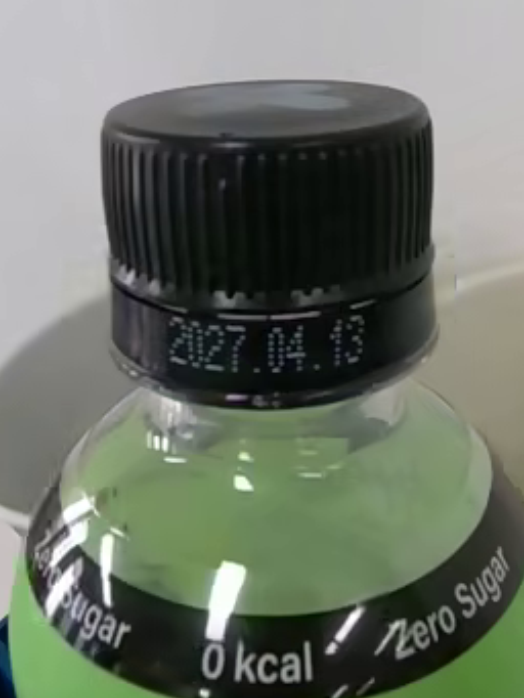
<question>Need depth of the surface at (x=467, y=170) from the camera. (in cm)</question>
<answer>Depth: 37.0 cm.</answer>
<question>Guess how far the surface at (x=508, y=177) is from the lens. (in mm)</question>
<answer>I'd say 364 mm.</answer>
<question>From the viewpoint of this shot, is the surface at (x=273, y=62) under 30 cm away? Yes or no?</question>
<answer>no</answer>
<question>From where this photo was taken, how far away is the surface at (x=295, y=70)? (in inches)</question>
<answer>14.7 in from the camera.</answer>
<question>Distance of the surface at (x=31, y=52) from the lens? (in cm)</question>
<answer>Approximately 43.8 cm.</answer>
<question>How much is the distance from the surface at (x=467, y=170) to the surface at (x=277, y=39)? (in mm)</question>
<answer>That's roughly 107 mm.</answer>
